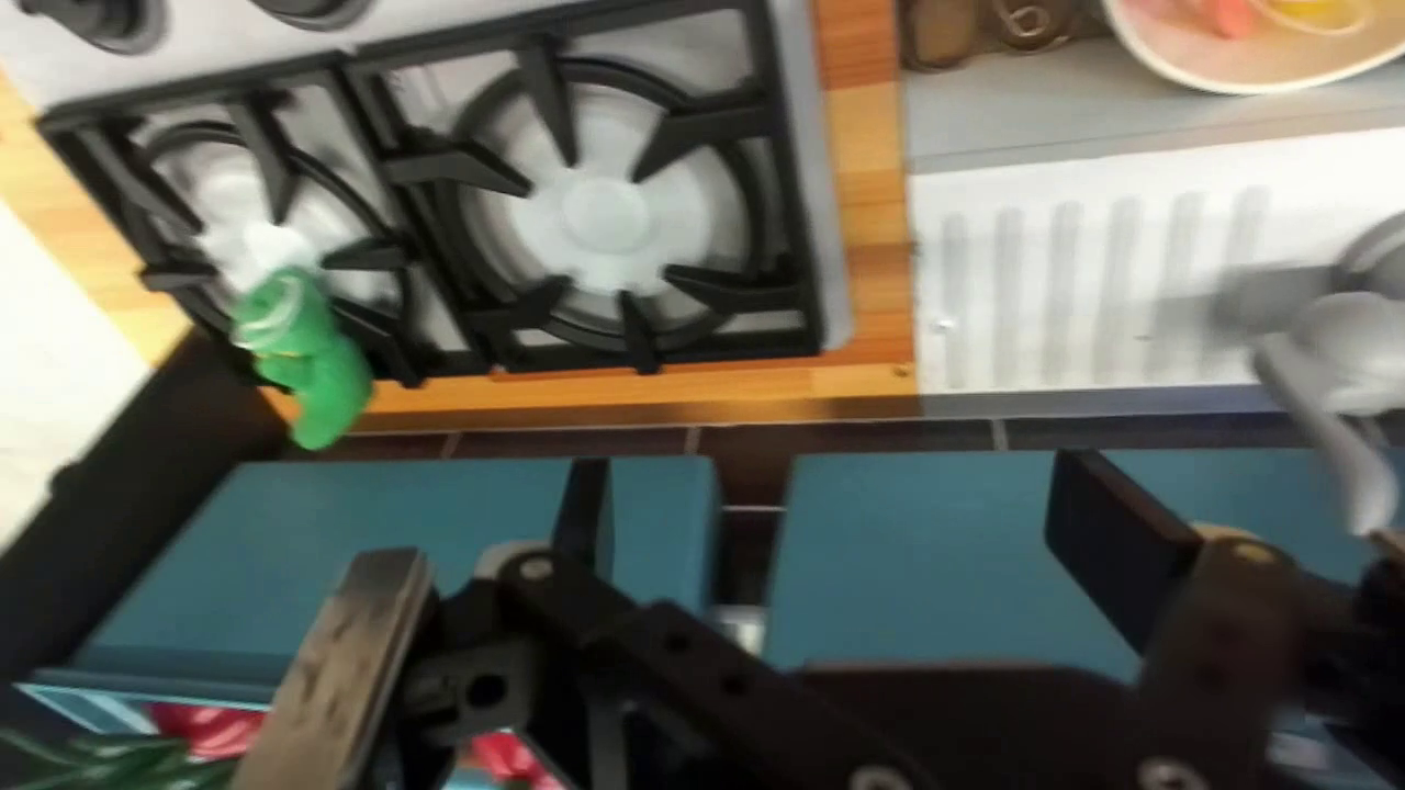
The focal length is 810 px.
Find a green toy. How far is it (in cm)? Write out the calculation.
Pixel: (310, 362)
Edge pixels: (259, 282), (349, 429)
Size in the image = √((349 - 259)² + (429 - 282)²) = 172 px
True size ≈ 6.4 cm
Distance = focal length · true size / size in the image = 810 · 6.4 / 172 = 30.1 cm
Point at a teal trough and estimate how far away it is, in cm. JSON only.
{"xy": [319, 510], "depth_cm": 35.2}
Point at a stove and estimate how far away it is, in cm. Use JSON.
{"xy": [214, 44], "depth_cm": 26.9}
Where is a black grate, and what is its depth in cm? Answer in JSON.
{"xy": [267, 154], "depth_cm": 27.4}
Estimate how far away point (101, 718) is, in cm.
30.5
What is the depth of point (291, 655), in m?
0.293
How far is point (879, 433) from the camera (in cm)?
34.6
